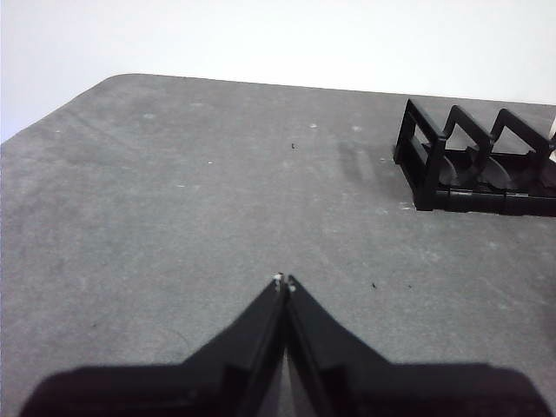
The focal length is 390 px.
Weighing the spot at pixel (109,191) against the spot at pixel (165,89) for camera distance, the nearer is the spot at pixel (109,191).
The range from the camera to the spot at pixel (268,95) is 687 millimeters.
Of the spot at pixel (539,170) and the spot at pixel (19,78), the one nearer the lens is the spot at pixel (539,170).
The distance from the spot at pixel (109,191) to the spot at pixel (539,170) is 473 millimeters.
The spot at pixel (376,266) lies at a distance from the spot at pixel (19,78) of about 763 millimeters.
